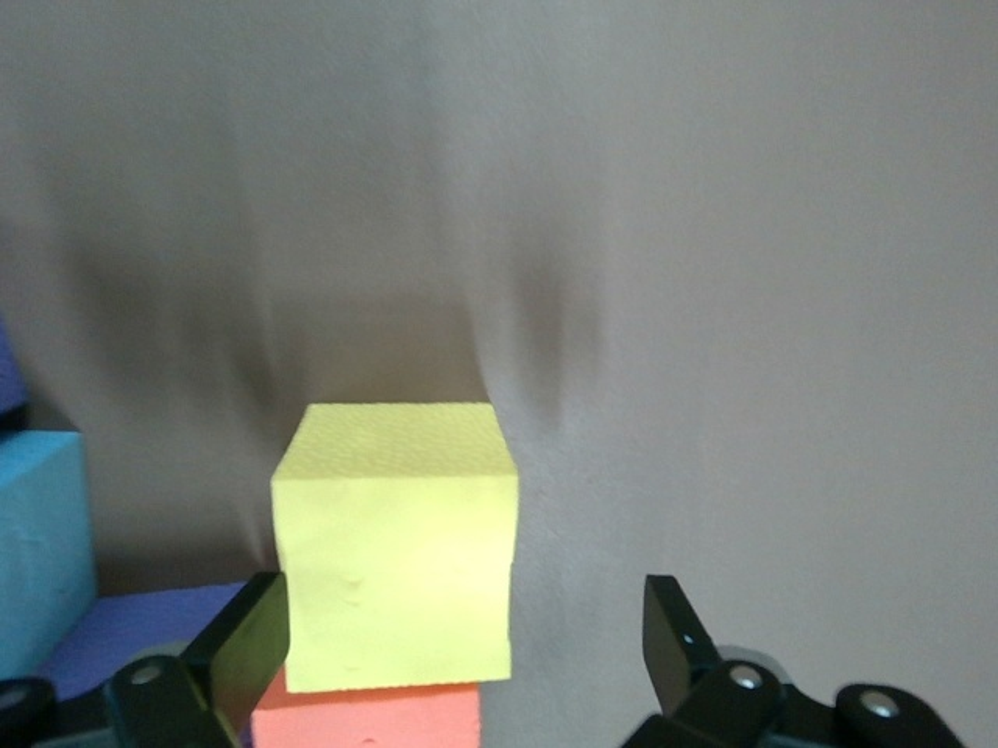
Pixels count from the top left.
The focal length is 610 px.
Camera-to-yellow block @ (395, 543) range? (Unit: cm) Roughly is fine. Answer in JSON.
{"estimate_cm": 15}
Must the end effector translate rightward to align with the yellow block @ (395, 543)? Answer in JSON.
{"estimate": false}
